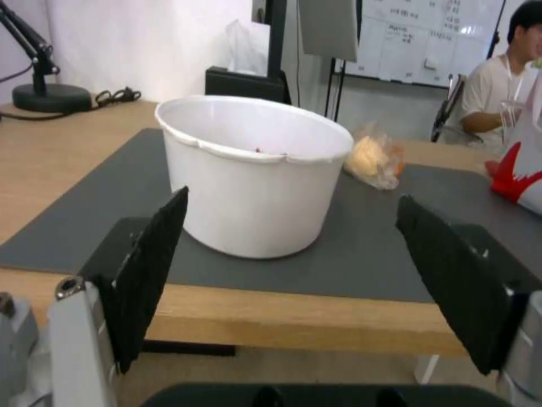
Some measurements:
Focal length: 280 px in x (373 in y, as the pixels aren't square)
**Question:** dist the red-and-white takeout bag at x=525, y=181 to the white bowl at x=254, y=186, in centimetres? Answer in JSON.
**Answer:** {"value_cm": 53.2}

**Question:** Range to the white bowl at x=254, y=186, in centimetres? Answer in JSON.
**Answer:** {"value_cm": 23.7}

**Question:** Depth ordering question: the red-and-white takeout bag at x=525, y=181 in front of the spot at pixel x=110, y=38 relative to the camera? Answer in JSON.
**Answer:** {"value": true}

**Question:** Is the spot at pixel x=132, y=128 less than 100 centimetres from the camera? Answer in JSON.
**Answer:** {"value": true}

